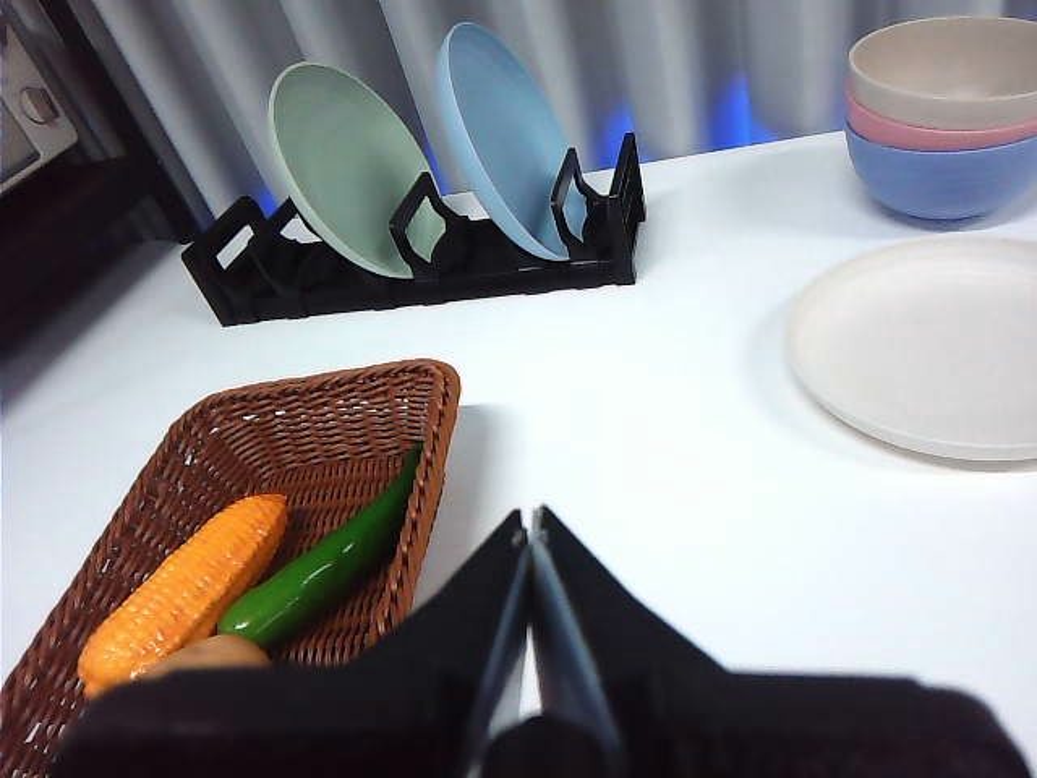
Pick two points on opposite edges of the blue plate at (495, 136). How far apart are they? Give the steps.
Physical span ≈ 19.4 cm
Edges: (447, 32), (570, 260)
Span in pixels = √((570 − 447)² + (260 − 32)²) = 259 px
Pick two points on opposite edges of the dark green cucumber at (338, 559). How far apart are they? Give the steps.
Physical span ≈ 3.0 cm
Edges: (321, 539), (358, 582)
Span in pixels = √((358 − 321)² + (582 − 539)²) = 57 px
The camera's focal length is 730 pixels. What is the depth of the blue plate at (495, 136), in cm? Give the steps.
Distance = focal length × physical span / span in pixels = 730 × 19.4 / 259 = 54.7 cm
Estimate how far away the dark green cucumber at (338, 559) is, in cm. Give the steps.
Distance = focal length × physical span / span in pixels = 730 × 3.0 / 57 = 38.4 cm
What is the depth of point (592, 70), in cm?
73.5
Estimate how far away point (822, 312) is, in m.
0.485
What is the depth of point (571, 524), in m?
0.422
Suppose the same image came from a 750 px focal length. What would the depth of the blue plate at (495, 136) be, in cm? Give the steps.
Distance = focal length × physical span / span in pixels = 750 × 19.4 / 259 = 56.2 cm
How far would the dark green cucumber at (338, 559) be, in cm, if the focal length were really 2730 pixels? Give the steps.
Distance = focal length × physical span / span in pixels = 2730 × 3.0 / 57 = 143.7 cm
